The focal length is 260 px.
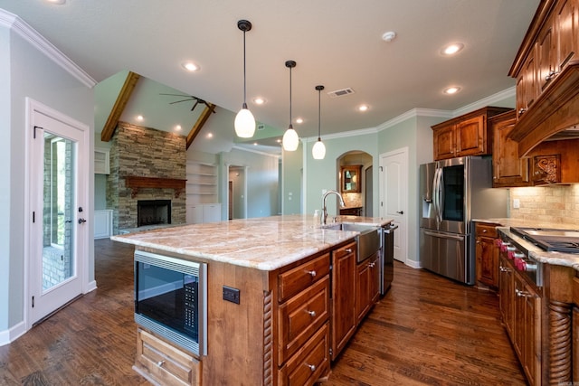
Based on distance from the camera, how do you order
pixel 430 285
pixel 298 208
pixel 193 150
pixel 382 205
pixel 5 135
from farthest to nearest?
pixel 193 150, pixel 298 208, pixel 382 205, pixel 430 285, pixel 5 135

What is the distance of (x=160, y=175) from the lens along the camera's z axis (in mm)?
7551

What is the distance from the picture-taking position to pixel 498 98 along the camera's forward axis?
3621mm

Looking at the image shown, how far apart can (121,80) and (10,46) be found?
13.0 feet

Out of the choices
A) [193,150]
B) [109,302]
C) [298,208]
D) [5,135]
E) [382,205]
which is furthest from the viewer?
[193,150]

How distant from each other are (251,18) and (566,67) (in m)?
2.02

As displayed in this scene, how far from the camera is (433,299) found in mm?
2963

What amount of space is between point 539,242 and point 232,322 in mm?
1834

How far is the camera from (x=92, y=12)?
2016 mm

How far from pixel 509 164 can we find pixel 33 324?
5280 mm

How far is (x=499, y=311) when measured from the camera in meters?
2.49

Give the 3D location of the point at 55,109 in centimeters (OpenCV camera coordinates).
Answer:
(-240, -85, 262)

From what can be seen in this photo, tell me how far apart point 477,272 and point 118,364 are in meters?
3.93

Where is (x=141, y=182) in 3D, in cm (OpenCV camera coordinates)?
(-406, -30, 702)

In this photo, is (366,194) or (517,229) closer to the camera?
(517,229)

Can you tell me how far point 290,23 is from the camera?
7.00 feet

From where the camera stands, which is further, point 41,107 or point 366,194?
point 366,194

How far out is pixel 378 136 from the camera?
5.37 metres

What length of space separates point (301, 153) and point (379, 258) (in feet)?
16.4

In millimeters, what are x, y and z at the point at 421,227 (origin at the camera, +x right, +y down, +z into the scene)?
(2140, 559, 4156)

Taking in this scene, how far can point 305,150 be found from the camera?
6371 mm

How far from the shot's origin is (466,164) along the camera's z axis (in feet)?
11.1
